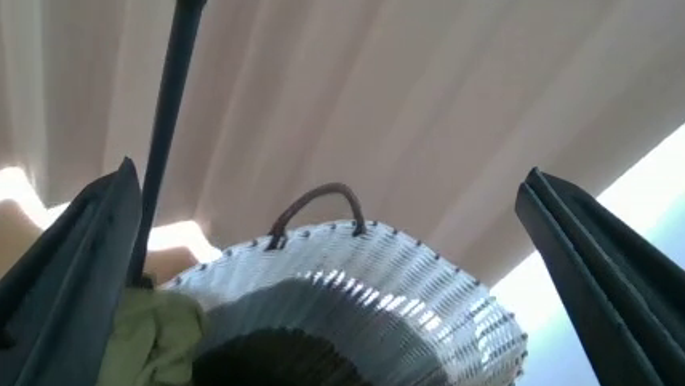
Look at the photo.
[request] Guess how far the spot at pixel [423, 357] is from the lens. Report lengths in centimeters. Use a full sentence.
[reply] The distance between the lens and the spot at pixel [423, 357] is 77.6cm.
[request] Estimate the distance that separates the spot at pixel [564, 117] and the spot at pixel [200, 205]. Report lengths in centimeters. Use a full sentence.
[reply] The distance separating the spot at pixel [564, 117] and the spot at pixel [200, 205] is roughly 67.0cm.
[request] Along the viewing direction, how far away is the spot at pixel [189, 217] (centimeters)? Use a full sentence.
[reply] The distance between the camera and the spot at pixel [189, 217] comes out to 104.2cm.
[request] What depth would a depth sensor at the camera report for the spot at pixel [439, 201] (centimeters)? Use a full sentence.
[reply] The depth of the spot at pixel [439, 201] is 97.1cm.
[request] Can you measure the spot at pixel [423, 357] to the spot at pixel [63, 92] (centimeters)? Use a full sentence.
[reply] The distance separating the spot at pixel [423, 357] and the spot at pixel [63, 92] is roughly 72.3cm.
